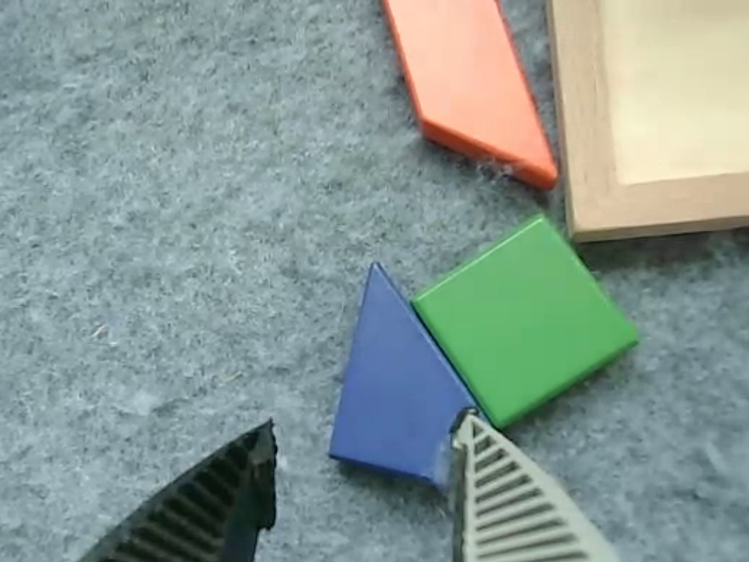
**Question:** For a two-finger grasp, how wide is the green square, in centimetres? Answer in JSON.
**Answer:** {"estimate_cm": 3.4}

**Question:** I want to know how far the orange parallelogram is from the camera. (Unit: centimetres) Answer in JSON.
**Answer:** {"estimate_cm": 15.2}

